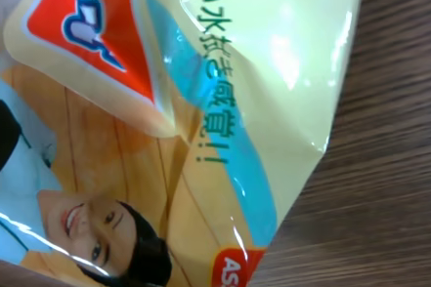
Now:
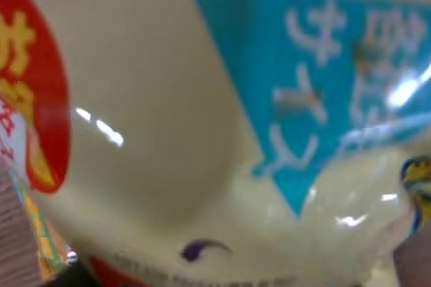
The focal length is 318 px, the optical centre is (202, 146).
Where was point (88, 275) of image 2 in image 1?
on the gripper
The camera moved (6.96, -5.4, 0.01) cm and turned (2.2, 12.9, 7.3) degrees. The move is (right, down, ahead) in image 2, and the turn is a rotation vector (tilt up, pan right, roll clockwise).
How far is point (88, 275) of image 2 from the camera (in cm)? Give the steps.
Match in image 1: it moves with the camera, so can't triangulate
Depth by eye ≈ 7.7 cm
